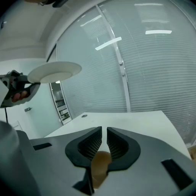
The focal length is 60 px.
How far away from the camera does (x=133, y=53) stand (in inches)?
14.27

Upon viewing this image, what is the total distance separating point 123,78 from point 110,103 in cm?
28.4

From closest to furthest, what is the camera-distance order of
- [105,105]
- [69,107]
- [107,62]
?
[107,62] → [105,105] → [69,107]

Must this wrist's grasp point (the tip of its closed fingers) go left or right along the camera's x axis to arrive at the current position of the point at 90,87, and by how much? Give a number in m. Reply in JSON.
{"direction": "left", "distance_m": 0.101}

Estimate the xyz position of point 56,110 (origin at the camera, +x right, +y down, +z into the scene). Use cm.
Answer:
(-132.4, 38.0, 164.0)

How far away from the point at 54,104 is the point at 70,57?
1.516m

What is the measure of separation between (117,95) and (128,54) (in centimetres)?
39.3

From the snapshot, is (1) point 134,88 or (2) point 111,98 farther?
(2) point 111,98

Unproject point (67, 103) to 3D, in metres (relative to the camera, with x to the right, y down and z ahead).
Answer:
(-0.601, 0.109, 1.085)

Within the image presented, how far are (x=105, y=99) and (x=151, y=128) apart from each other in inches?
18.97

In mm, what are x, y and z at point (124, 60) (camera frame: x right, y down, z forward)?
(227, -333, 420)

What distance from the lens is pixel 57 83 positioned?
2.687 meters

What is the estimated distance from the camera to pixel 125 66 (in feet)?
1.410

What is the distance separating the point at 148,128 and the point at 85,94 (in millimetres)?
728

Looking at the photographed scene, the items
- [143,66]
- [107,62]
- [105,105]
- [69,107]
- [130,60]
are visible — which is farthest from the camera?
[69,107]

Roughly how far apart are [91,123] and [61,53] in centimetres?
131.1

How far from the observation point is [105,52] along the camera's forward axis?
494mm

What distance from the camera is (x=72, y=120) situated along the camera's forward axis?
0.573 m

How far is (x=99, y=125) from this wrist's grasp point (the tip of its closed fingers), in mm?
321

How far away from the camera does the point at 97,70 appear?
59.1 cm

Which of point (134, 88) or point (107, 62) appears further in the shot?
point (107, 62)

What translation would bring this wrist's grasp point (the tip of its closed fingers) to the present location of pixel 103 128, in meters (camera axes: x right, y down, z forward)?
(0.027, 0.146, 0.247)

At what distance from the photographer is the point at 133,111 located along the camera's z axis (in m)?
0.482

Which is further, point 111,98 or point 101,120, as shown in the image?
point 111,98

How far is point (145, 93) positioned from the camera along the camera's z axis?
396 mm

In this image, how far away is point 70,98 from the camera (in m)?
0.972

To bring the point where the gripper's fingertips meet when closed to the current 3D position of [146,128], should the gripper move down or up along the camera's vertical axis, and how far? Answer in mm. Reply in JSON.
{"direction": "down", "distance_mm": 113}
